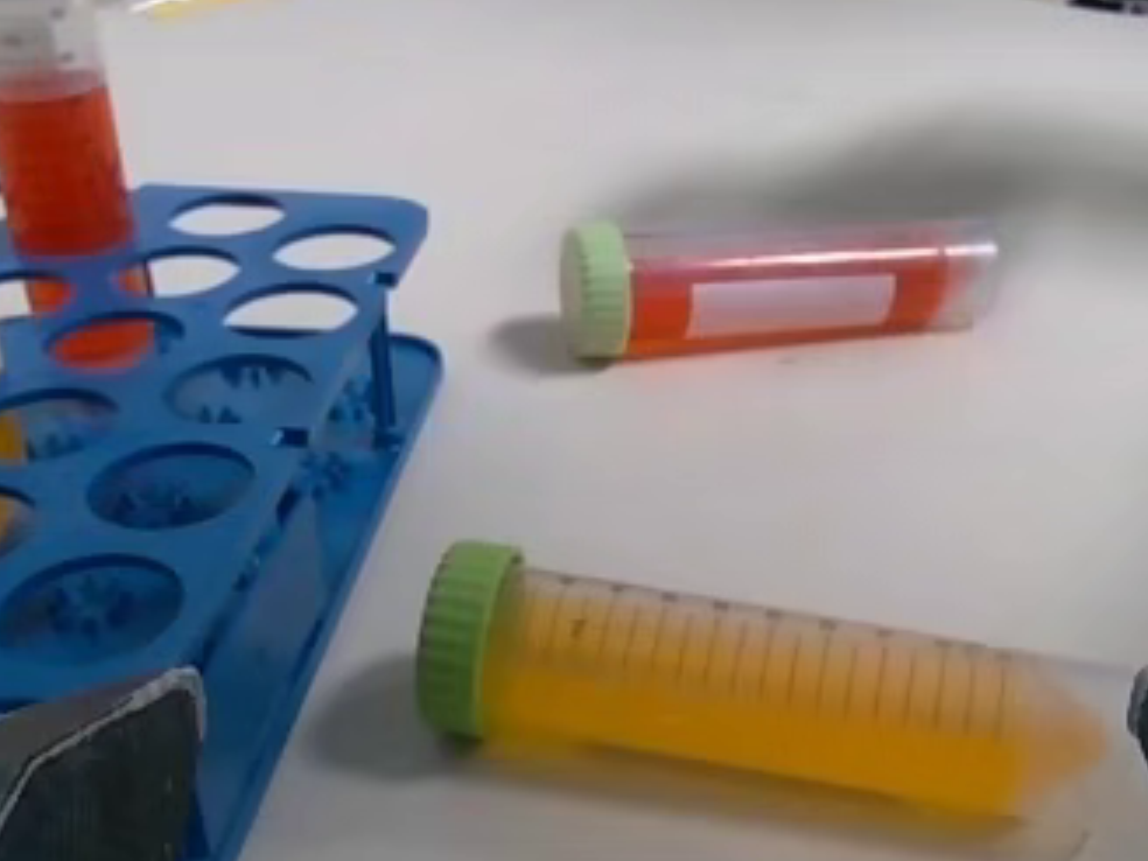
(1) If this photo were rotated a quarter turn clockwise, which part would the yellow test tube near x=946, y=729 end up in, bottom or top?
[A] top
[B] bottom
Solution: [B] bottom
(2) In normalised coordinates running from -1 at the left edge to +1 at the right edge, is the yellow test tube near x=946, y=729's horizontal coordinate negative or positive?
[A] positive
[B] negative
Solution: [A] positive
